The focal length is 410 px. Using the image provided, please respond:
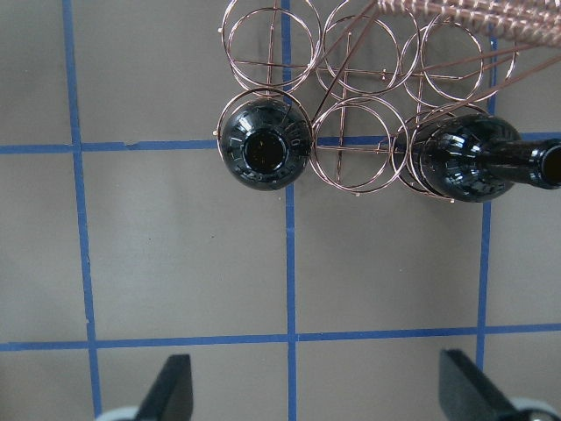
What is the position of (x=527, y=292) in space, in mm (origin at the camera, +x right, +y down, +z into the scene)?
(303, 106, 506)

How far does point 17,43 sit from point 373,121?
1.354 feet

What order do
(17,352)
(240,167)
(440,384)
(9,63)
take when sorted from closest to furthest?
(440,384), (240,167), (9,63), (17,352)

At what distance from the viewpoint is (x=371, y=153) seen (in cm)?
47.8

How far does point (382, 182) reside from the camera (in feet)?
1.582

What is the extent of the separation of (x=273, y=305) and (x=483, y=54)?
0.383 meters

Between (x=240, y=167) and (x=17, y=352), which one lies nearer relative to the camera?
(x=240, y=167)

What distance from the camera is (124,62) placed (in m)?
0.458

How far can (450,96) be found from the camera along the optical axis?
45.3cm

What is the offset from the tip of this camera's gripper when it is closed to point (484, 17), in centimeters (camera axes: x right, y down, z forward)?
(6.5, -13.3, -0.5)

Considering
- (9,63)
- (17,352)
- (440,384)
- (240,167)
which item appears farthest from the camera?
(17,352)

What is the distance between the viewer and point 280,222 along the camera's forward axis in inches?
19.14

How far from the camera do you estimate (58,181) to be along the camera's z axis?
18.59 inches

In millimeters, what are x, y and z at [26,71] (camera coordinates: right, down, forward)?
(-293, -154, 455)

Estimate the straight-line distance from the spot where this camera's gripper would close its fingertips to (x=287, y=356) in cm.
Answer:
37.1

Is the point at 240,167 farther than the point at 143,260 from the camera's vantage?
No

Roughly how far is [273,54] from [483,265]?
14.10 inches

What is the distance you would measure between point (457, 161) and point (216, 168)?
0.881 feet

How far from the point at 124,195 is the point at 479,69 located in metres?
0.438

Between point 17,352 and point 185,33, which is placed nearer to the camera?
point 185,33

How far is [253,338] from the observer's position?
50.3 cm

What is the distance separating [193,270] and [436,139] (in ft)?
1.022

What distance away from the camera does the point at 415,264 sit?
0.498 meters

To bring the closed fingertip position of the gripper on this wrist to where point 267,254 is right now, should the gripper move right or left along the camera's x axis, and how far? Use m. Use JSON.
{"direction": "left", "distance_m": 0.032}

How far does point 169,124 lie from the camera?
468 mm

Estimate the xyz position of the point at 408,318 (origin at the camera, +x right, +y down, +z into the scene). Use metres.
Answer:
(0.153, 0.139, 0.506)

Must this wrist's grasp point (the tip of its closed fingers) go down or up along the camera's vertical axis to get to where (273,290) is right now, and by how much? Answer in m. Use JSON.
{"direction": "down", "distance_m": 0.042}
